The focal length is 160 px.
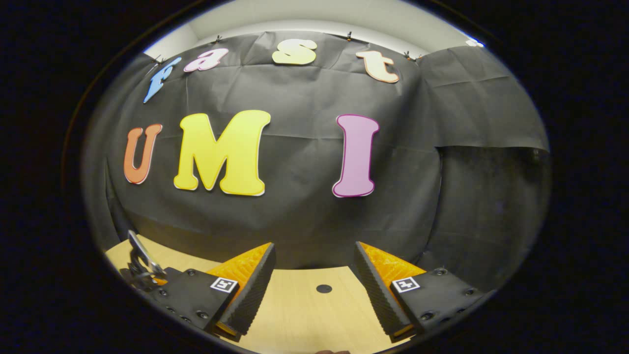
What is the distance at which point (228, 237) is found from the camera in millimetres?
424

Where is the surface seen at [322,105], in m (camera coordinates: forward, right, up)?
(0.458, 0.021, 0.282)

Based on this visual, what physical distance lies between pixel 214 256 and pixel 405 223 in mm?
753

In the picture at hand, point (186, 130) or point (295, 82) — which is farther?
point (295, 82)

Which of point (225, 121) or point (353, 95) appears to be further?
point (353, 95)

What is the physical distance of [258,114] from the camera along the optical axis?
1.371 feet

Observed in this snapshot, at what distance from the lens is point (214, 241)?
41.7 centimetres

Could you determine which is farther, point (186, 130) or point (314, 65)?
point (314, 65)

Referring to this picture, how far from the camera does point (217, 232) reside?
1.358ft

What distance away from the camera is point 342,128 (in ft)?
1.476

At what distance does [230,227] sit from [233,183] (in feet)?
0.528

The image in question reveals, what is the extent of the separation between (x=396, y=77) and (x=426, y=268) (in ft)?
3.308

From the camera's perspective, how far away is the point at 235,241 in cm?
43.2

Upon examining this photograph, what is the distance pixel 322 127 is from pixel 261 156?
0.209 metres

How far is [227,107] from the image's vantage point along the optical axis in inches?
15.59

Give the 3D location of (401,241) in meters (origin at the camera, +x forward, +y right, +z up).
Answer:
(0.526, 0.350, -0.281)

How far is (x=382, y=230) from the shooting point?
53.6 centimetres

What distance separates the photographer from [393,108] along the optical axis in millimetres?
474

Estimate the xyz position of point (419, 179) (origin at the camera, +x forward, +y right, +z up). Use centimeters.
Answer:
(50.6, 39.9, 0.8)

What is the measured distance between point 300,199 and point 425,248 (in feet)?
2.059

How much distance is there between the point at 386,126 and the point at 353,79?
24.9 centimetres
